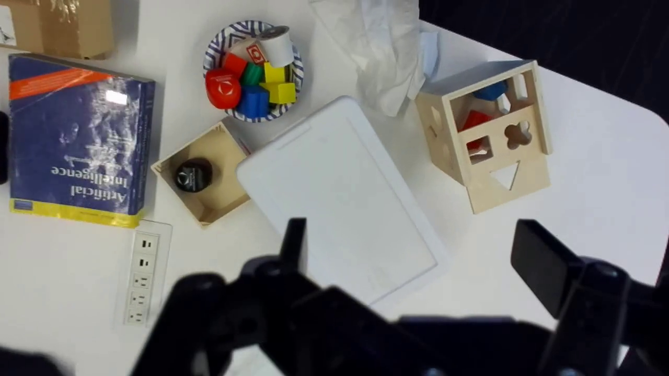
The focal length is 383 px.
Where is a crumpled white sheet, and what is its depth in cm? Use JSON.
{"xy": [384, 52], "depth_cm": 61.2}
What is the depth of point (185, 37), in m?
0.597
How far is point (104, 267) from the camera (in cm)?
69.6
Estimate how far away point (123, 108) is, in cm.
58.0
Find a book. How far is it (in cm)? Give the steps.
Pixel: (73, 141)
Edge pixels: (68, 219), (83, 64)
Apparent size = √((83 − 68)² + (219 − 64)²) = 156 px
Real size ≈ 24.4 cm
Depth = focal length × real size ÷ apparent size = 383 × 24.4 ÷ 156 = 59.9 cm
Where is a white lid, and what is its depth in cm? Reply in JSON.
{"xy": [339, 198], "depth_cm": 57.3}
